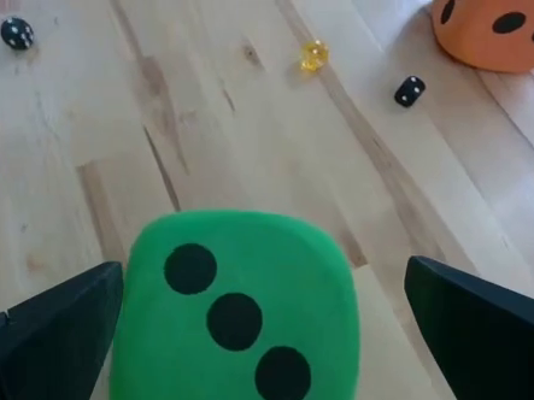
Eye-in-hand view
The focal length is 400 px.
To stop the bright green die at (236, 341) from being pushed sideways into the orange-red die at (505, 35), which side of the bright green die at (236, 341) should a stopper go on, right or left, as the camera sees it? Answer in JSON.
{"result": "right"}
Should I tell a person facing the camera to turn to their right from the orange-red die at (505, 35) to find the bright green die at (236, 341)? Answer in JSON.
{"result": "yes"}
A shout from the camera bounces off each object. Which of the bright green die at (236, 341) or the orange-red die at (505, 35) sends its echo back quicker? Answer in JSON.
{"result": "the bright green die"}
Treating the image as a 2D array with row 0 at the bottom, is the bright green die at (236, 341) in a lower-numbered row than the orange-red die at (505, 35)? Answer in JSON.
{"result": "yes"}
